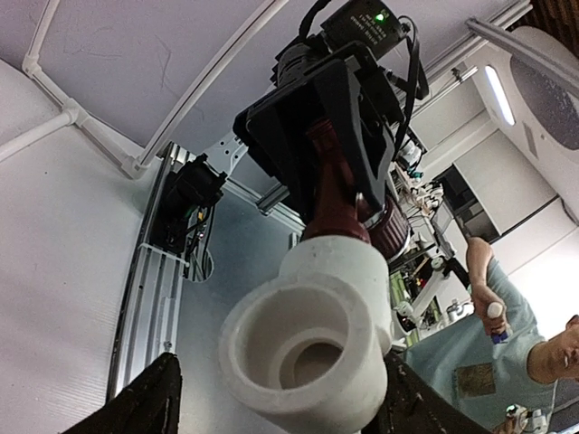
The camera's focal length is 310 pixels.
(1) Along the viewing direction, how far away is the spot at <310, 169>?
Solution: 15.2 cm
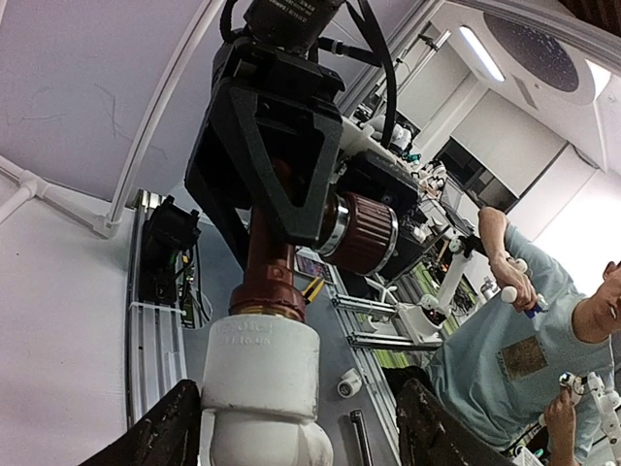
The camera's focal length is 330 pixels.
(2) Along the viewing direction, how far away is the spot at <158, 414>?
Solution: 6.9 cm
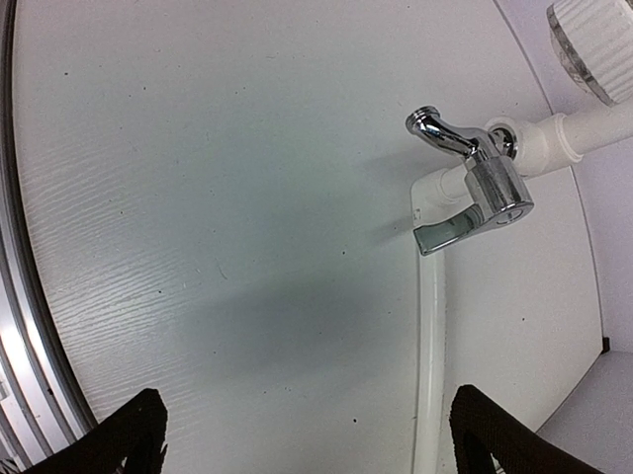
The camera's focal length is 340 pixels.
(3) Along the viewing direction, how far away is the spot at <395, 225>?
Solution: 31.5 cm
